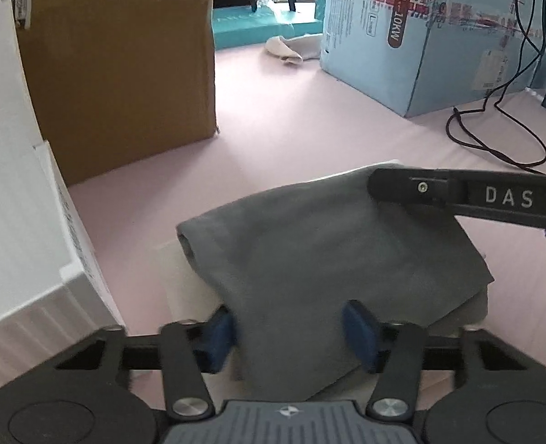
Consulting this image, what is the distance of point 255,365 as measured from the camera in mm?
136

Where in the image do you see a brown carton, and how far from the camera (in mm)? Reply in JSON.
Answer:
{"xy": [120, 51], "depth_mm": 223}

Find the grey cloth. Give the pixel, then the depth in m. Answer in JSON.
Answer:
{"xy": [325, 265], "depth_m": 0.156}

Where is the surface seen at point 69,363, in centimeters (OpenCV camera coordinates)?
(-5.6, 3.8, 7.5)

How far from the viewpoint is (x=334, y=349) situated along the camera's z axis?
0.14m

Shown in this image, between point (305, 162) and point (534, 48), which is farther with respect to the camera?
point (534, 48)

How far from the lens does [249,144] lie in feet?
1.09

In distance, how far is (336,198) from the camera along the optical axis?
0.17 m

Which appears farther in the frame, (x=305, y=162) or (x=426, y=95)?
(x=426, y=95)

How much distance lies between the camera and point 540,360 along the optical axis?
0.560 feet

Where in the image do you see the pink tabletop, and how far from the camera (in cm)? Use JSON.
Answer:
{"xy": [288, 120], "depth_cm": 36.9}

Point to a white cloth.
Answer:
[186,288]

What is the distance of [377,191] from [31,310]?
0.542 ft

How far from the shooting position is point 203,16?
240mm

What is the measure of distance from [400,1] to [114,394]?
1.377 ft

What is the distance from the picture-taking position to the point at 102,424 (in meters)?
0.05

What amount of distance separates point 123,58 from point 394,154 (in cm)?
27.2

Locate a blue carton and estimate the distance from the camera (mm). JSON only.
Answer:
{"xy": [438, 15], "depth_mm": 297}

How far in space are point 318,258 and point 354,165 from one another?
0.601 ft

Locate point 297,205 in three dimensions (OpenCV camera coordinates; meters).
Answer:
(0.012, -0.008, 0.164)

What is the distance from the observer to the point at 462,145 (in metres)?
0.36

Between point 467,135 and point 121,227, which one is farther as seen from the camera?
point 467,135
